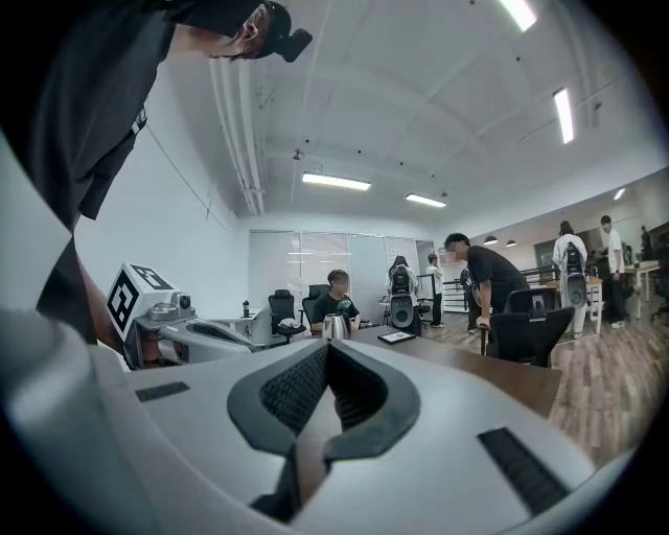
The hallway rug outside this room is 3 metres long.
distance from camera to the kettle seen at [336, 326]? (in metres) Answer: 0.83 meters.
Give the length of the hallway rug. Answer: 3 metres
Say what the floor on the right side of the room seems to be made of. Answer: Wood or wood-look planks
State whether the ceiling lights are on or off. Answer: On
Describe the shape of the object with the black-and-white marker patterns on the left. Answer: It is shaped like a cube.
